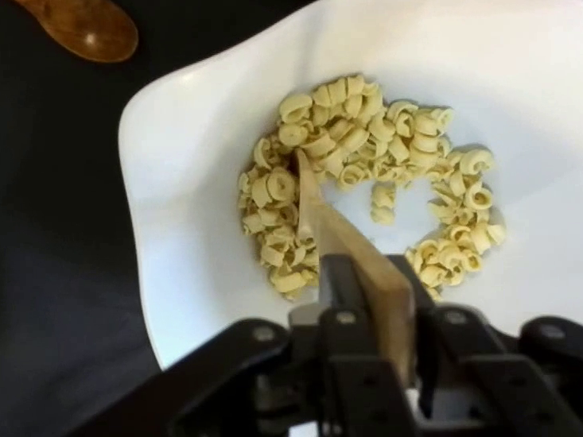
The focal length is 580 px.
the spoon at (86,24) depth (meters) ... 0.374
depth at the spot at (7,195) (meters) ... 0.412
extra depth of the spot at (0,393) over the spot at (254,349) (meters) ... 0.338
